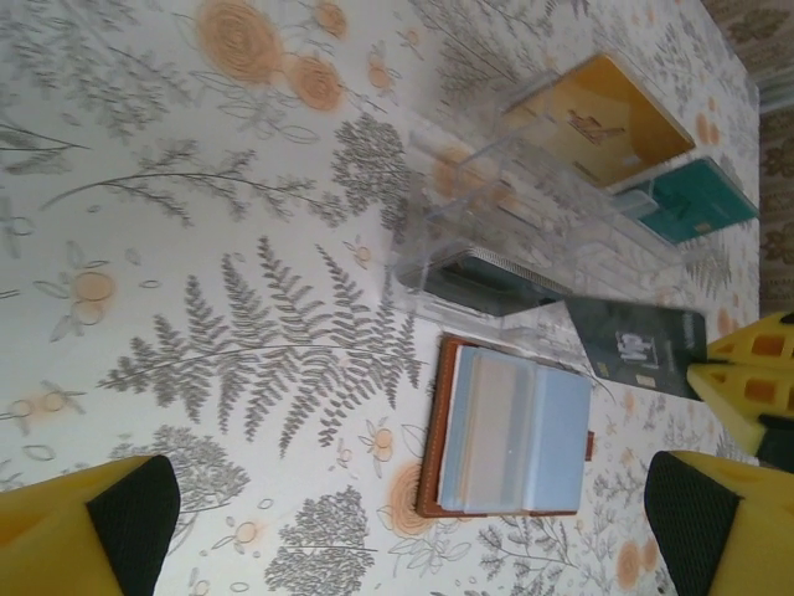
For the teal card at column 695, row 199 versus the orange card at column 601, row 119, the item nearer the tool tip is the orange card.
Straight-line range from the fingertips to the black card at column 634, row 348: 16.5cm.
